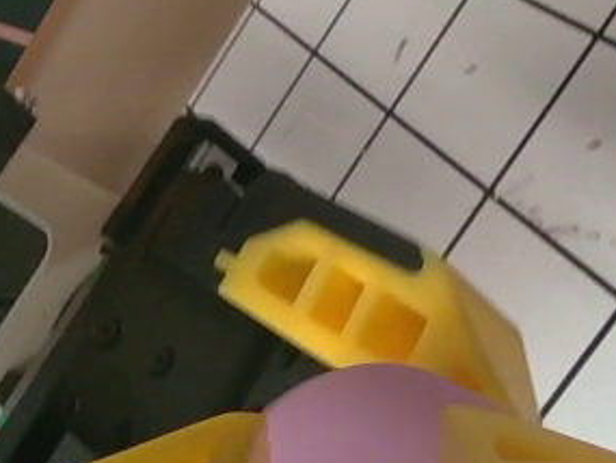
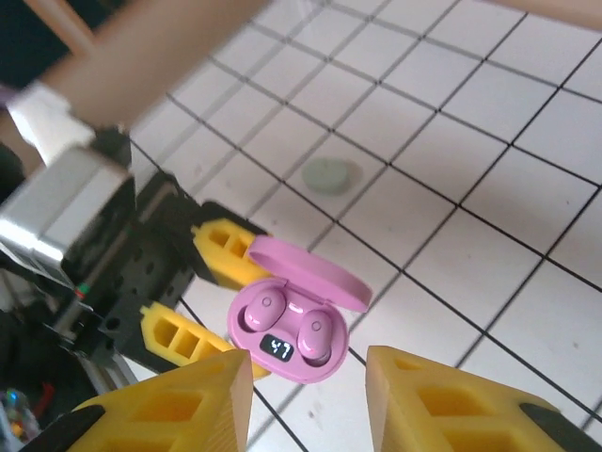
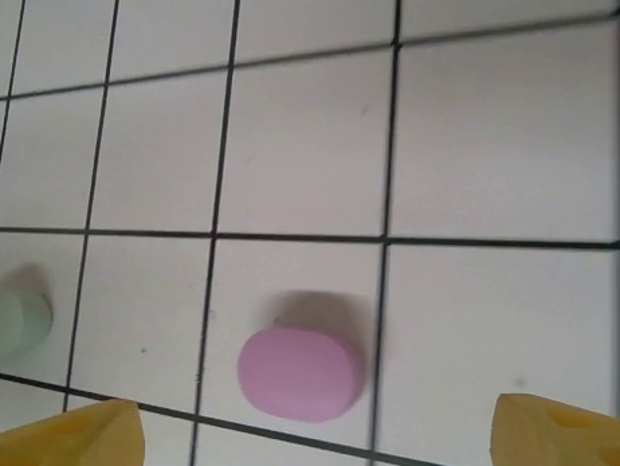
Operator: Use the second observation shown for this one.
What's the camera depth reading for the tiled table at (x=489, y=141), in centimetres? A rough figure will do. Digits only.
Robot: 44
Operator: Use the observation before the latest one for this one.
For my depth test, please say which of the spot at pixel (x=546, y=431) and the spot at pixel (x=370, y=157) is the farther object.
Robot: spot at pixel (x=370, y=157)
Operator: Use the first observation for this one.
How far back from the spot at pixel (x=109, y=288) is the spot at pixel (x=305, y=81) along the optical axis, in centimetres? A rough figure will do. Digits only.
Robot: 42
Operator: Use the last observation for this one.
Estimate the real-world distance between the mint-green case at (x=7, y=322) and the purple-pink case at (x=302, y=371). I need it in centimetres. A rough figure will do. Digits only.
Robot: 20
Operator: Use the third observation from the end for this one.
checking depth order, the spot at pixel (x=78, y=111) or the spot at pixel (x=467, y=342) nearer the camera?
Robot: spot at pixel (x=467, y=342)
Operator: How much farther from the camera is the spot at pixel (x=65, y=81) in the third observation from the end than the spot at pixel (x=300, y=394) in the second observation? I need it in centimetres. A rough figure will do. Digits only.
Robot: 33
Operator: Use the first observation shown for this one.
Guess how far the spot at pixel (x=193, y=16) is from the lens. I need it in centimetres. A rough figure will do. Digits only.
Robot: 73
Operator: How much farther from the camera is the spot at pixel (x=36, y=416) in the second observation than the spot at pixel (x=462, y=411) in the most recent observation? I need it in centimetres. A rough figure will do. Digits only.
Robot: 20
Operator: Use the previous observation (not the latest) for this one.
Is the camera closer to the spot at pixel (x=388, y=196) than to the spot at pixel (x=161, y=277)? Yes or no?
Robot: no
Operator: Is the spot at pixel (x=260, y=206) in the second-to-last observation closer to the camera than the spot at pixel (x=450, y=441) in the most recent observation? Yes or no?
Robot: no
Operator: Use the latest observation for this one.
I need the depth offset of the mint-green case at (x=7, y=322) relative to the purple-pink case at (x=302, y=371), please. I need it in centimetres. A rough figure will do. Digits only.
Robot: 9
